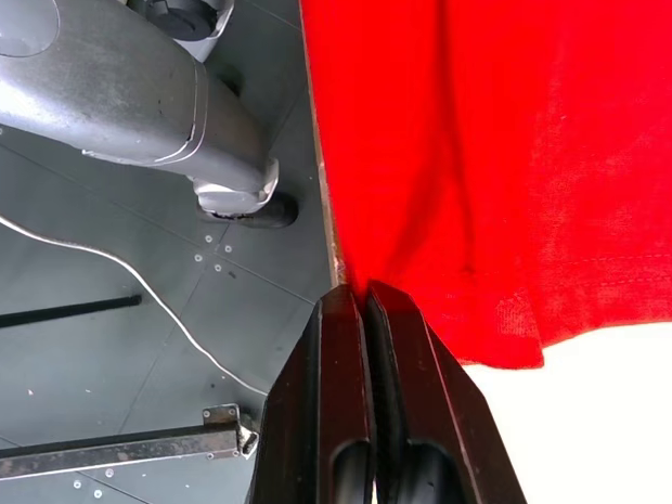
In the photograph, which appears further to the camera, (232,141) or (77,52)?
(232,141)

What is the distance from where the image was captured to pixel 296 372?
7.0 centimetres

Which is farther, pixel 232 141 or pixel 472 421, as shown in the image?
pixel 232 141

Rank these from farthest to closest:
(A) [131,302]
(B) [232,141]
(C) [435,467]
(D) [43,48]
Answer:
(A) [131,302]
(B) [232,141]
(D) [43,48]
(C) [435,467]

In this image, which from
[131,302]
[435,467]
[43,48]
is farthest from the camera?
[131,302]

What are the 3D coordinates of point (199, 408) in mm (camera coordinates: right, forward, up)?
(-267, 831, -304)

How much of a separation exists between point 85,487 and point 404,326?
1022 mm

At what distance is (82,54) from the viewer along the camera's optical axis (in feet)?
0.77

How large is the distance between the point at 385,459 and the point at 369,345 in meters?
0.02

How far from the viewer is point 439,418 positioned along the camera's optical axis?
0.200 feet

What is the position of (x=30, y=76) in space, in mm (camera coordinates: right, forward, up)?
(-159, 218, 91)

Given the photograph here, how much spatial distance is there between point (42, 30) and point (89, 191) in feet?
2.16

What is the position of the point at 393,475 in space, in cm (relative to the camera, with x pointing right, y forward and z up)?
(0.8, 6.1, -3.2)

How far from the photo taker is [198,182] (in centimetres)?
45.4

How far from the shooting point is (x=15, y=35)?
0.20m

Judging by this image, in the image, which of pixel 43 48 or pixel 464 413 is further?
pixel 43 48

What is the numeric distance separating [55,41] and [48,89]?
0.03m

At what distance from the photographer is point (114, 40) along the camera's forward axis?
0.814 feet

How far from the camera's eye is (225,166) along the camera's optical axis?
40.2cm

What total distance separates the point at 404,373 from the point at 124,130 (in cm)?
27.7

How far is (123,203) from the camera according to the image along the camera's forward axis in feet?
2.62

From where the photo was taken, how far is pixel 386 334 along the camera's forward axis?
0.07m

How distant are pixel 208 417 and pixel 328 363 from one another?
2.588 ft
